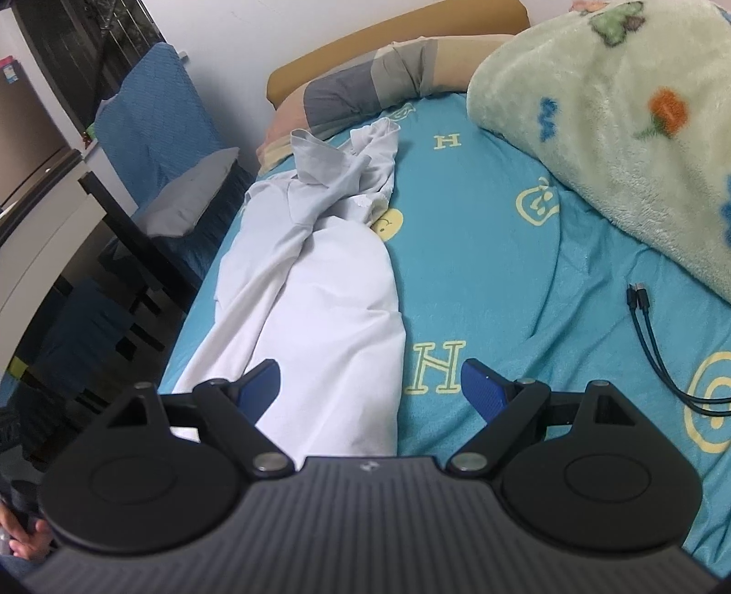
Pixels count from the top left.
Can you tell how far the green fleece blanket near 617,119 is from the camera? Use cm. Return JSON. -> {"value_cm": 23}
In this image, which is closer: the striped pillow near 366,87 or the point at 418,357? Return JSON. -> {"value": "point at 418,357"}
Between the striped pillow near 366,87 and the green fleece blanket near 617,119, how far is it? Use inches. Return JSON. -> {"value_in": 21}
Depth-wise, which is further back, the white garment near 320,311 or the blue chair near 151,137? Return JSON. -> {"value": "blue chair"}
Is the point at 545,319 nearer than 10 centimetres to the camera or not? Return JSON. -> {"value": false}
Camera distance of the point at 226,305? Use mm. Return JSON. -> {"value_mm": 364}
